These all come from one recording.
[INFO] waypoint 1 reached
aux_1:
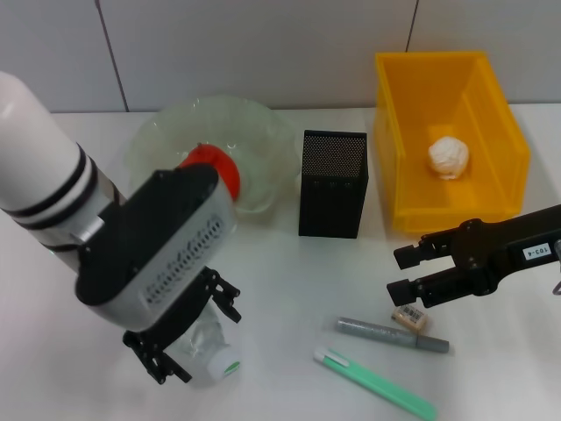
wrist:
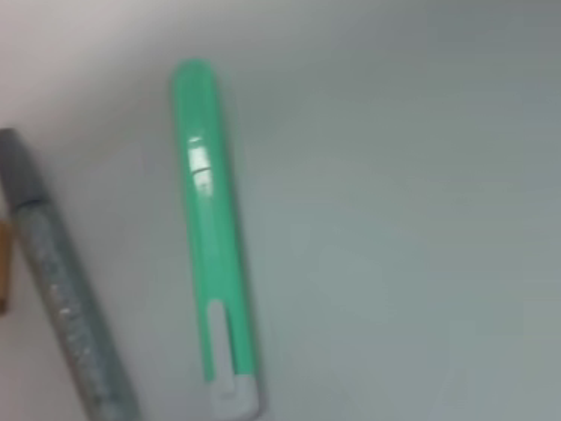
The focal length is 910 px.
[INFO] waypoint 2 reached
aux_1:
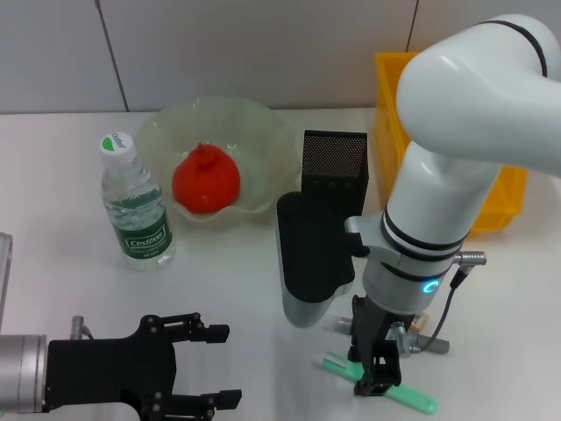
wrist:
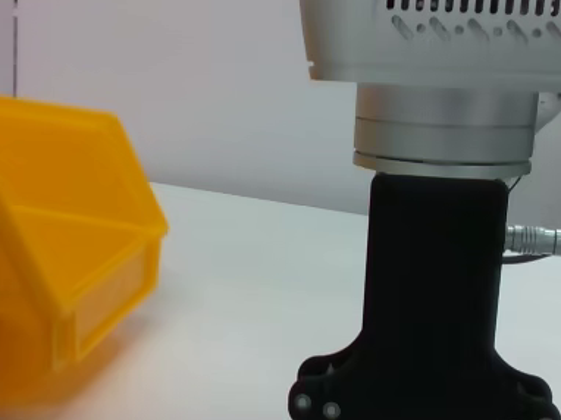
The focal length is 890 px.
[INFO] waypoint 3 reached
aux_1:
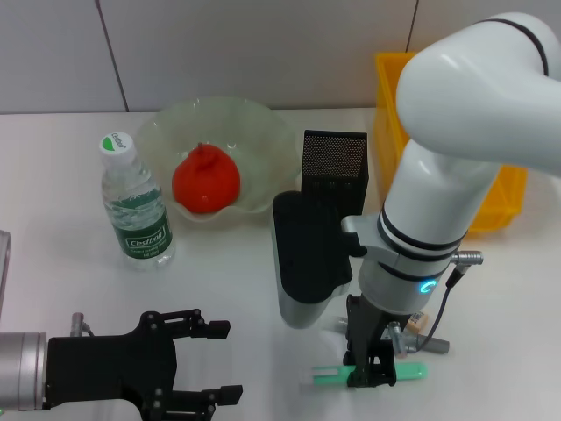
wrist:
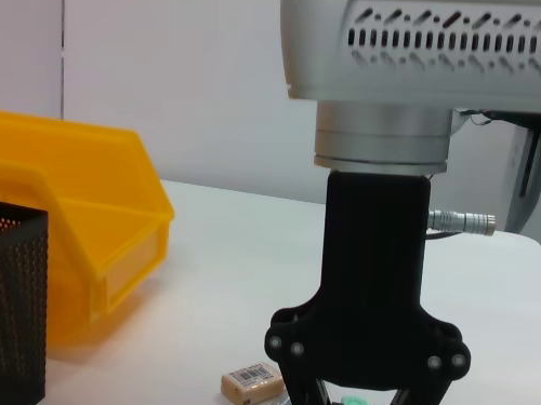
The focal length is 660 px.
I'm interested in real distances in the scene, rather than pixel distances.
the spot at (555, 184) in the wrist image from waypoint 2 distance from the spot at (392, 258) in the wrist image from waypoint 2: 2125mm
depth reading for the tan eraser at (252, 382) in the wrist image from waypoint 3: 378mm
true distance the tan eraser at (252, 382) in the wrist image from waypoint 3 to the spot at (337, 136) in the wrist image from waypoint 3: 201mm
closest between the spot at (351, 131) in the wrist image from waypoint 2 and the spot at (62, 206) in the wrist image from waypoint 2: the spot at (62, 206) in the wrist image from waypoint 2
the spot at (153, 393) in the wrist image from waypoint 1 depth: 297mm
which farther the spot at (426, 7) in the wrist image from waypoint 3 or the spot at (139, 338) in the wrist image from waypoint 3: the spot at (139, 338) in the wrist image from waypoint 3
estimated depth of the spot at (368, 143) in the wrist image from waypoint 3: 222mm
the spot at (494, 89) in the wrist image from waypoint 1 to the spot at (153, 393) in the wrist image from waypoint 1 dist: 149mm
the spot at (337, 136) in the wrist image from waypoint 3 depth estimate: 226mm
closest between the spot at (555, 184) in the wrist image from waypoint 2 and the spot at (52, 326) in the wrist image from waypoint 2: the spot at (52, 326) in the wrist image from waypoint 2
